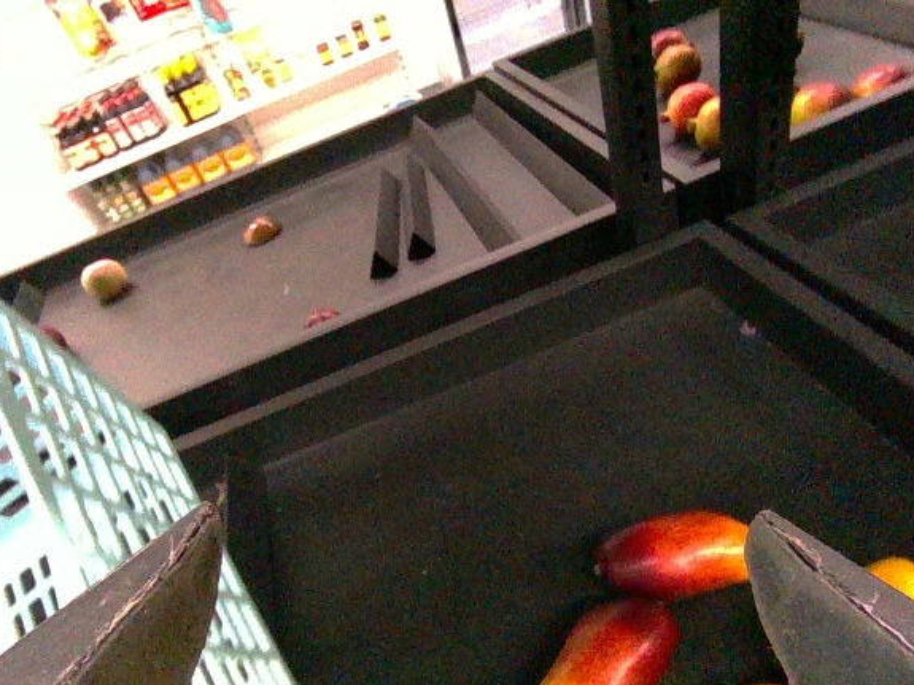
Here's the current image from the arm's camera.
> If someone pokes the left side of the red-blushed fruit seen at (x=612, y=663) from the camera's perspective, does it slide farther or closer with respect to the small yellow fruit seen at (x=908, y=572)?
closer
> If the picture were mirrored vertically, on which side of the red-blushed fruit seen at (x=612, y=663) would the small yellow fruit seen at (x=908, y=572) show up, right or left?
right
